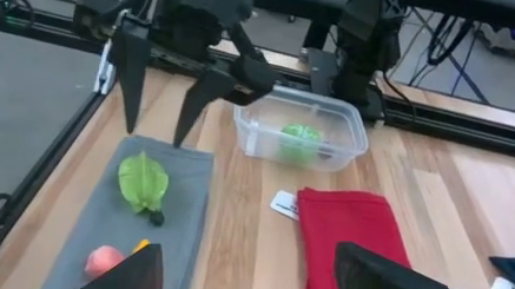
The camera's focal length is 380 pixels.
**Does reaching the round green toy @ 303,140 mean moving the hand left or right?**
Right.

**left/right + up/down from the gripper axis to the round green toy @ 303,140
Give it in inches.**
3.8 in right / 2.0 in down.

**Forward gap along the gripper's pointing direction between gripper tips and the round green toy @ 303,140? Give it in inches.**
14.1 in.

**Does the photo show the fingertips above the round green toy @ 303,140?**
No.

